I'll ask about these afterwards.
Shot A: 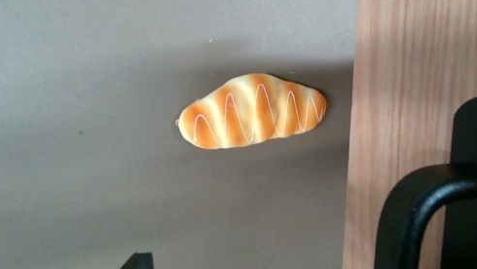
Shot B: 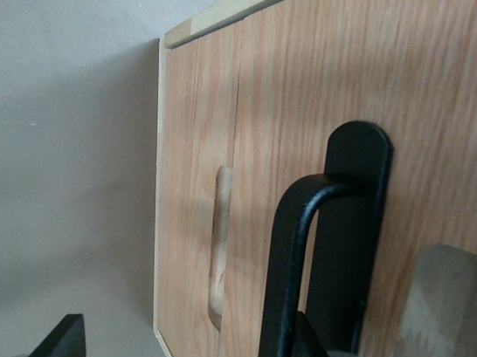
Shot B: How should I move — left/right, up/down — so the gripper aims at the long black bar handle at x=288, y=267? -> Right: 1.6 inches and up: 1.2 inches
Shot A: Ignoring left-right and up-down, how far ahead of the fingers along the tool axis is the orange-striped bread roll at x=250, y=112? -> About 6.5 inches
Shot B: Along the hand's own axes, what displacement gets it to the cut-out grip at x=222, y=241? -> Right: 0.9 inches, up: 0.2 inches and forward: 3.2 inches
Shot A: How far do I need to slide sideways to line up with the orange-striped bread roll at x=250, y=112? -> Left: 0.8 inches
